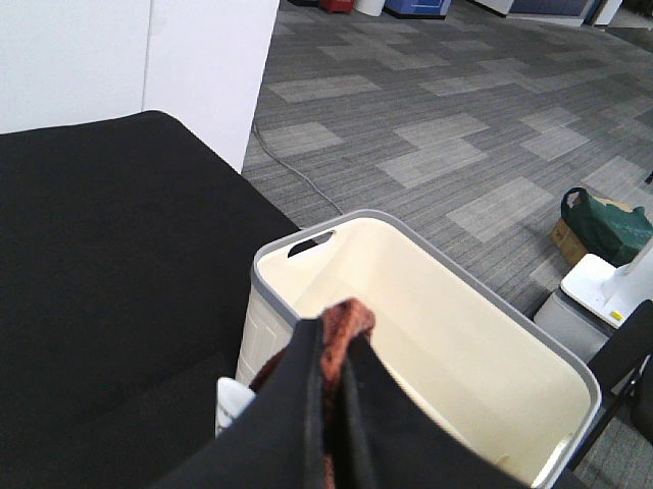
**Question:** By what amount is pixel (613,408) deeper than the cream basket at (439,307)?
**Answer:** 0.697 m

**Question:** By what amount is pixel (611,440) deeper than pixel (152,451)?
**Answer:** 1.188 m

**Question:** By what amount is pixel (155,157) deeper than pixel (463,390)?
**Answer:** 0.338 m

